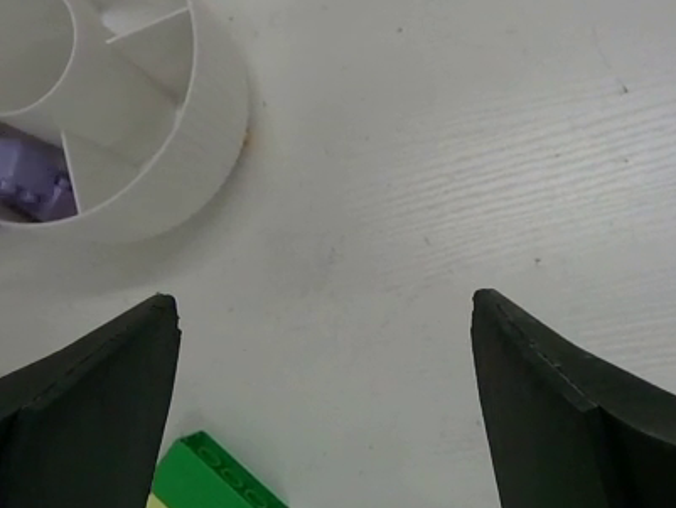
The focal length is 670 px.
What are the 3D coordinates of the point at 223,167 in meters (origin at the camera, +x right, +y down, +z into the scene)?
(-0.058, -0.044, 0.336)

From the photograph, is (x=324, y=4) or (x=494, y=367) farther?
(x=324, y=4)

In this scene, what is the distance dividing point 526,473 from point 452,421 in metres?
0.240

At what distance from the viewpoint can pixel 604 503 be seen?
7.4 cm

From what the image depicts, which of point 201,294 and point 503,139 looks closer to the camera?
point 503,139

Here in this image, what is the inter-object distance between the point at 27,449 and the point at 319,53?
32.7 centimetres

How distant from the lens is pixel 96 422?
0.102m

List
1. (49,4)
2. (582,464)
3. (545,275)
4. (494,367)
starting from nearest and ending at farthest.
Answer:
1. (582,464)
2. (494,367)
3. (49,4)
4. (545,275)

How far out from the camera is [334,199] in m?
0.365

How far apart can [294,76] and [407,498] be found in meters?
0.235

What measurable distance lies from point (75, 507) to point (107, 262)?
31.2 centimetres

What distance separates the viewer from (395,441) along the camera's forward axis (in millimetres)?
343

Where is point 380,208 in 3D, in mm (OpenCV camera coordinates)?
(23, -25, 359)

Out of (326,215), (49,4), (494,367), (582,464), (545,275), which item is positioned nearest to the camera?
(582,464)

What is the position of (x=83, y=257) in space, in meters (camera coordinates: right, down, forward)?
(-0.150, 0.002, 0.394)

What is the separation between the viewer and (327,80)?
373 millimetres

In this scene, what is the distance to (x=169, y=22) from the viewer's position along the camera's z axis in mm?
292

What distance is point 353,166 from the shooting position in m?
0.365

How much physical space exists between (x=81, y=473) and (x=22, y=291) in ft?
1.112

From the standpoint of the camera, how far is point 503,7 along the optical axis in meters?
0.356

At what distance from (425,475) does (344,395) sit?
0.056 m

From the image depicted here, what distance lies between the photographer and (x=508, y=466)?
118 mm
